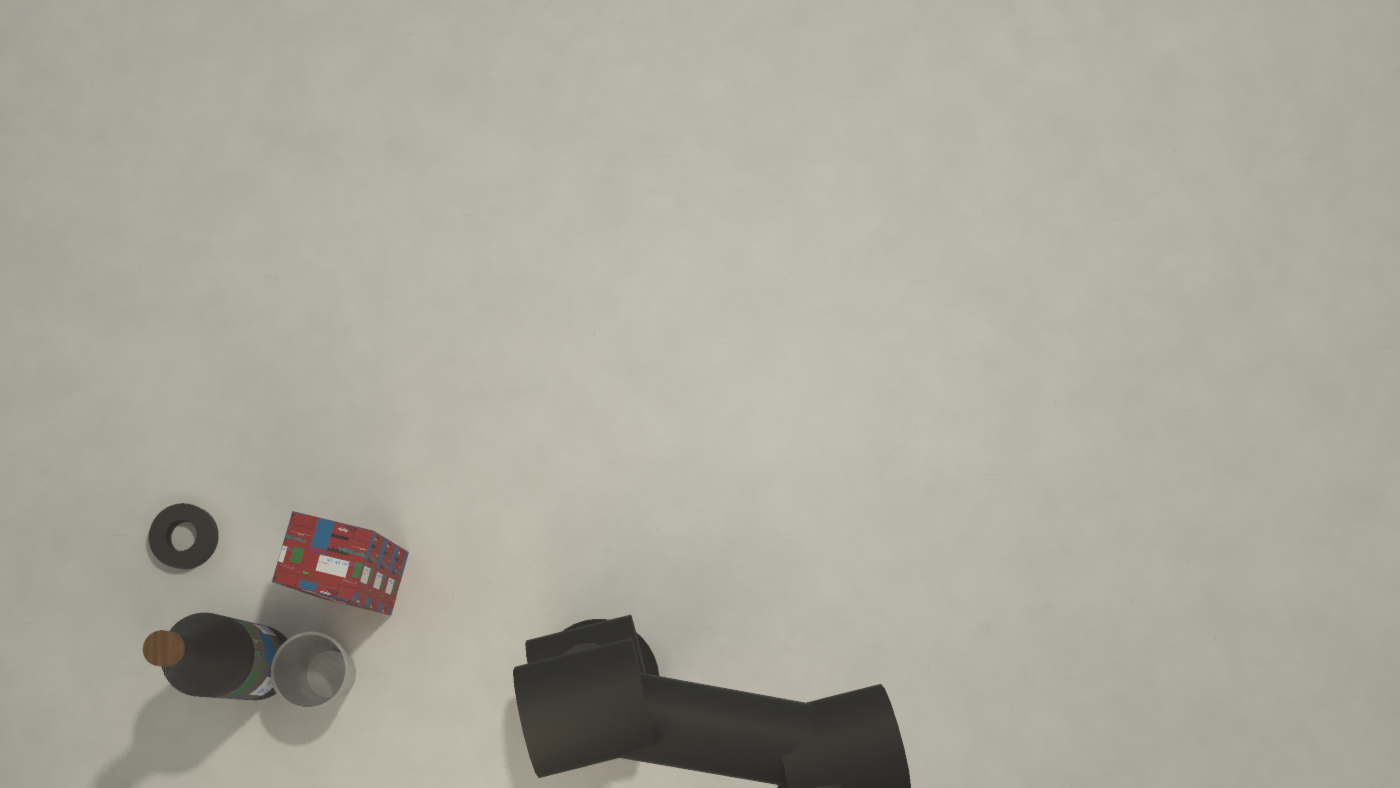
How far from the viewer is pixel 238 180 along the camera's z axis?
1.76 meters

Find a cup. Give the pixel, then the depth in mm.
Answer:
[312, 671], 1645 mm

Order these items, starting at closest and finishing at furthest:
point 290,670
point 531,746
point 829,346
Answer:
point 531,746, point 290,670, point 829,346

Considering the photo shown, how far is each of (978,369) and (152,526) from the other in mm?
876

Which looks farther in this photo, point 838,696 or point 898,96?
point 898,96

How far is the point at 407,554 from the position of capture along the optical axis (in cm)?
166.8

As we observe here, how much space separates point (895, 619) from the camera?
1.66m

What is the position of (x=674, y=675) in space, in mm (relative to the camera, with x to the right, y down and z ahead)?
(-26, 287, 1647)

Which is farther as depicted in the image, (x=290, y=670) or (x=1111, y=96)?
(x=1111, y=96)

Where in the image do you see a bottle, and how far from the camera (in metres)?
(216, 656), 1.435 metres

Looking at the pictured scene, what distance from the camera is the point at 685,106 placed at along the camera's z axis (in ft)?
5.82

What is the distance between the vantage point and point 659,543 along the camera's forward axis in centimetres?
167.5

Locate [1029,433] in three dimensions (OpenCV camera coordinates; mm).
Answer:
(347, 42, 1698)

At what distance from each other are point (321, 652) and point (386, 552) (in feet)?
0.52

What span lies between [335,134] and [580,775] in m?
0.74

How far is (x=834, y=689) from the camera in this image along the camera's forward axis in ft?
5.39

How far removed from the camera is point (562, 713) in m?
1.30

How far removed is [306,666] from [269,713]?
0.06 m

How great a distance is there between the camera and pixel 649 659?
1.62m
